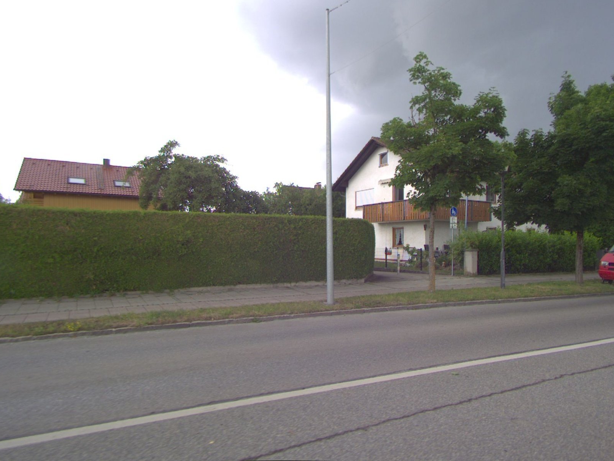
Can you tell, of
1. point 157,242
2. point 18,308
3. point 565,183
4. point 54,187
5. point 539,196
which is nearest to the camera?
point 18,308

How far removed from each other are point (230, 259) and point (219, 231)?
899 millimetres

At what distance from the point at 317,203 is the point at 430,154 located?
28.7 meters

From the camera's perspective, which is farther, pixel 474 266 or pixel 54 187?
pixel 54 187

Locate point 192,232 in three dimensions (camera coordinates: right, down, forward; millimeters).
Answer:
(-3124, 52, 10107)

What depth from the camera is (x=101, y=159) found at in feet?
105

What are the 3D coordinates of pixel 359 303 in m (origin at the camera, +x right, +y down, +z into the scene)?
(1.25, 1.69, 9.13)

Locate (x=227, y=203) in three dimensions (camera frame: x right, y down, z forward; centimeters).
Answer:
(-362, -117, 1700)

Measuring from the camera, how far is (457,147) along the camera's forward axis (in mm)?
10074

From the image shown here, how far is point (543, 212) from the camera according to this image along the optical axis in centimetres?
1345

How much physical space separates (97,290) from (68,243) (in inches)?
54.5

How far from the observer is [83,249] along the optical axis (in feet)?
28.4

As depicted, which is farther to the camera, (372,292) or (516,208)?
(516,208)

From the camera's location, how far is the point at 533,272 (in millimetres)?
19417

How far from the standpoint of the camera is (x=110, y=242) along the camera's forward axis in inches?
351

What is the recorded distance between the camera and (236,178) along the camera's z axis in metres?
17.4

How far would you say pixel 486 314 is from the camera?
8.38m

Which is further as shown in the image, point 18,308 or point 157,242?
point 157,242

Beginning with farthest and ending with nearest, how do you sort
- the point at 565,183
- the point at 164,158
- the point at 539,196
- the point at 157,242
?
the point at 164,158 > the point at 539,196 > the point at 565,183 > the point at 157,242

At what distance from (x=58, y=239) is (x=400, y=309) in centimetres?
808

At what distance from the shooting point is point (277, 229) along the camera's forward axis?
11568 mm

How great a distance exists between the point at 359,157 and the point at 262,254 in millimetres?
18343

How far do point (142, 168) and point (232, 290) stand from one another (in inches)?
338
